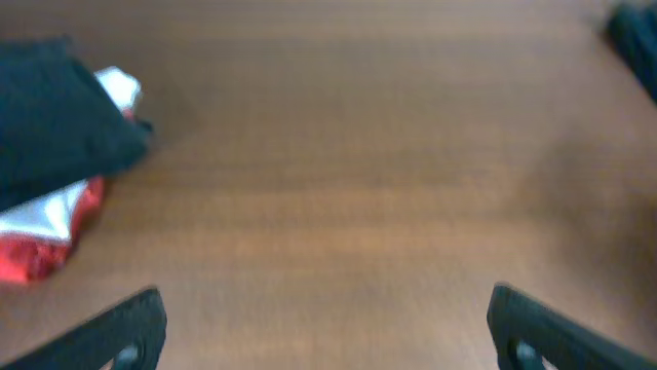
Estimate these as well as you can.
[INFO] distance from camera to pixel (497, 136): 0.44 meters
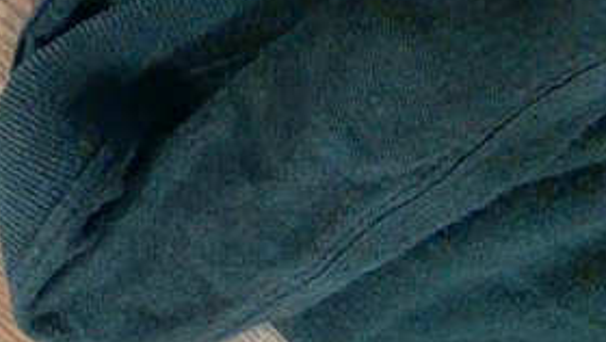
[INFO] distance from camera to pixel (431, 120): 0.13 meters
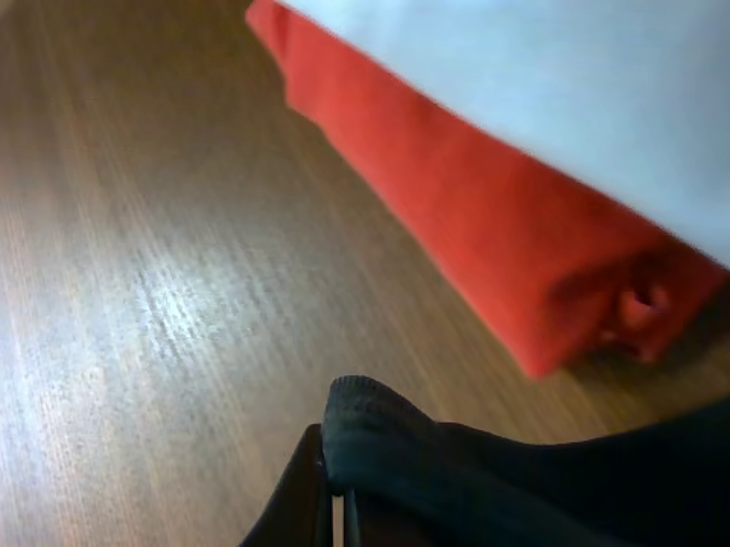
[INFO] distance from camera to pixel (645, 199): 0.10 meters
